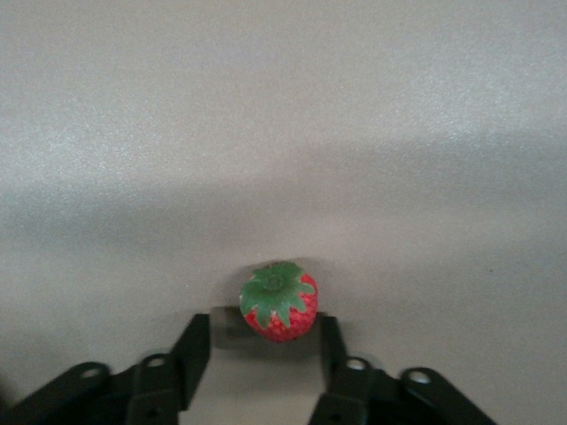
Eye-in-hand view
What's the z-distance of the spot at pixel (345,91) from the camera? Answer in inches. It's about 5.6 inches away.
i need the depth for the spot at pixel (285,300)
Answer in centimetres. It's roughly 13.2 centimetres from the lens.
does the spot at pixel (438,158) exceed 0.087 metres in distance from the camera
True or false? true
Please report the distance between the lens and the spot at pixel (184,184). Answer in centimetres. Close to 15.0 centimetres.
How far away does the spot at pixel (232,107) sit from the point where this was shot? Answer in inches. That's 5.7 inches.
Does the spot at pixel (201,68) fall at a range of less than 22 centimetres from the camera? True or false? true
